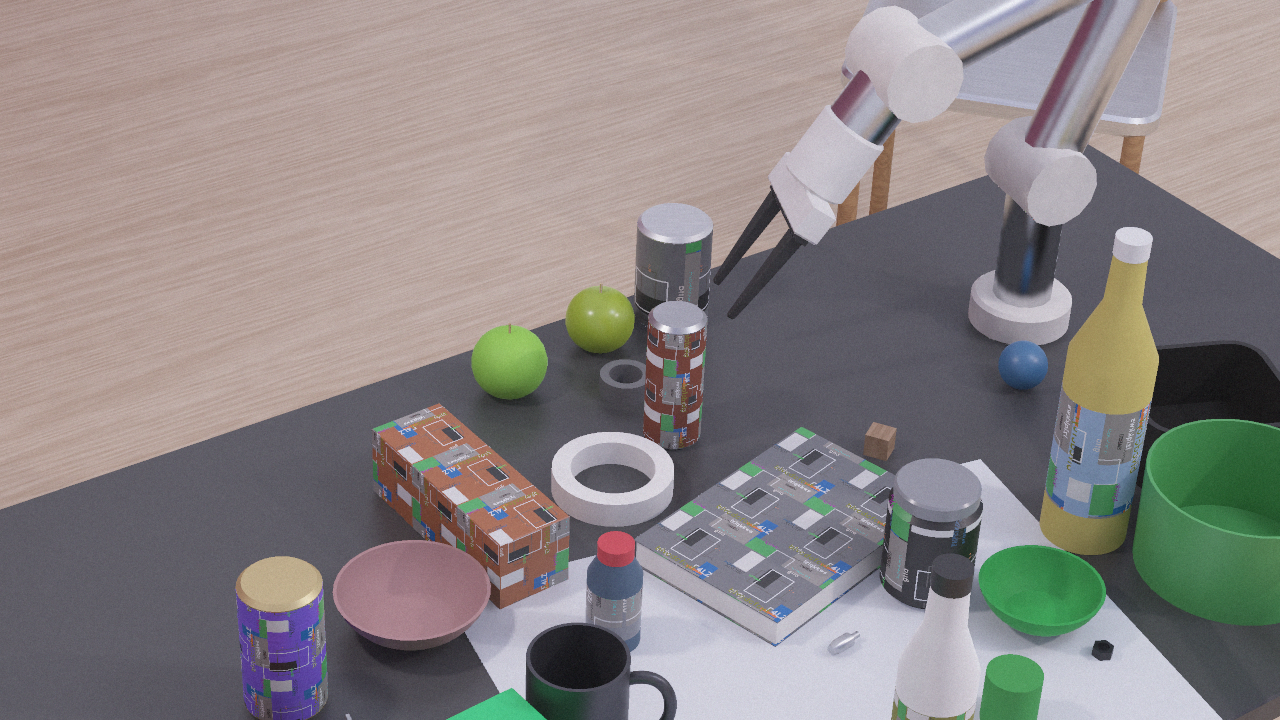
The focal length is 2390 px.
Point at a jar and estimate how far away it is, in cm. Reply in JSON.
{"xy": [928, 525], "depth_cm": 196.4}
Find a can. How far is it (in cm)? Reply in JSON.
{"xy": [672, 258], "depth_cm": 230.3}
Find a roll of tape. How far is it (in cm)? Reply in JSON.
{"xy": [623, 390], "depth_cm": 224.2}
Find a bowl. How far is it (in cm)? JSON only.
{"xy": [411, 593], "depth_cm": 200.3}
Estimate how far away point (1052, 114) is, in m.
2.254
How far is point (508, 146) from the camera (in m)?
4.037
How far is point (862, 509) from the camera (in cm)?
208.5
